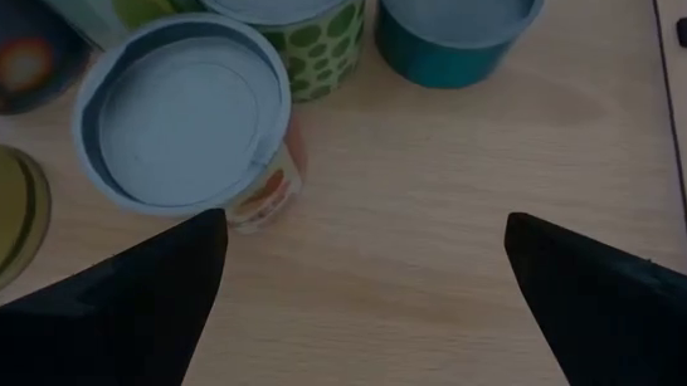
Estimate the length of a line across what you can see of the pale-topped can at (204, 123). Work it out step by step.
True span: about 6.3 cm
Opposite edges: (74, 140), (291, 113)
Apparent span = sqrt((291 - 74)^2 + (140 - 113)^2) = 219 px
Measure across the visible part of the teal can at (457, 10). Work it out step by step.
True span: about 6.1 cm
Opposite edges: (378, 10), (539, 10)
Apparent span = 539 - 378 = 161 px
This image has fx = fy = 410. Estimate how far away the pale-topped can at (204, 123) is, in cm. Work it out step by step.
Distance from the camera = focal length * true span / apparent span = 410 * 6.3 / 219 = 11.8 cm
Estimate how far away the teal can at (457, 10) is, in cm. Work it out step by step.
Distance from the camera = focal length * true span / apparent span = 410 * 6.1 / 161 = 15.5 cm
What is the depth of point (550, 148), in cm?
17.3
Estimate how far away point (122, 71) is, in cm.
12.7
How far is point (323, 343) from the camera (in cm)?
15.3
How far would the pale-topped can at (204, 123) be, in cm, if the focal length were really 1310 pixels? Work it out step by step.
Distance from the camera = focal length * true span / apparent span = 1310 * 6.3 / 219 = 37.7 cm
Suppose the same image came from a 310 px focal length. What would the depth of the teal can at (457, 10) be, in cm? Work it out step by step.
Distance from the camera = focal length * true span / apparent span = 310 * 6.1 / 161 = 11.7 cm
